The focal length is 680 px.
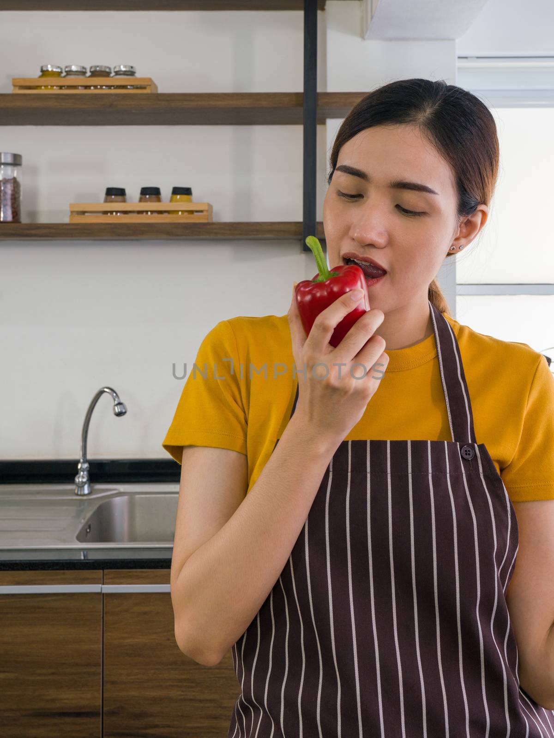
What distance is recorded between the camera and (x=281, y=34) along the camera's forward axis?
2.22 metres

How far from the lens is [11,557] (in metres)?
1.63

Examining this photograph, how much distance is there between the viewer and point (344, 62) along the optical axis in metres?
2.15

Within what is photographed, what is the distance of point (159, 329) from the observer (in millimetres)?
2281

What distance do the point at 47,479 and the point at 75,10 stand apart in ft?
5.02

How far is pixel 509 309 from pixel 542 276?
0.50 ft

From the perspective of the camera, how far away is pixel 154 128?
2.23 metres

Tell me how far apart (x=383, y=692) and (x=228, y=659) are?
95 cm

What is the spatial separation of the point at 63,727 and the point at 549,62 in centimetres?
244

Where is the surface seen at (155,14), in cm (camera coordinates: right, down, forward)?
(-39, -115, 221)

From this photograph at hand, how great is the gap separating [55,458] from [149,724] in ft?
3.17

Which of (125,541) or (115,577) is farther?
(125,541)

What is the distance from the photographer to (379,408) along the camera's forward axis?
901 mm

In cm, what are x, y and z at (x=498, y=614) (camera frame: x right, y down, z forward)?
(26, 29, 80)

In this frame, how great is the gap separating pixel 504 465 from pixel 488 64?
6.06ft

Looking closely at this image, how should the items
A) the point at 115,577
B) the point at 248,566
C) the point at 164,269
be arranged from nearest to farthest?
the point at 248,566 < the point at 115,577 < the point at 164,269

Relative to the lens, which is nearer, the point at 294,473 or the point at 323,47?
the point at 294,473

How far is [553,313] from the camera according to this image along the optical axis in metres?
2.32

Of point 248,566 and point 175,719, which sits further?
point 175,719

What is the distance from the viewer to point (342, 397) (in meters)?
0.74

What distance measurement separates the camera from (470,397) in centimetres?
90

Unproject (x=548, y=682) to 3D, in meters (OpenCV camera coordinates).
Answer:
(0.33, 0.38, 0.82)

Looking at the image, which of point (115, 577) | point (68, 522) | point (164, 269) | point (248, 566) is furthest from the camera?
point (164, 269)
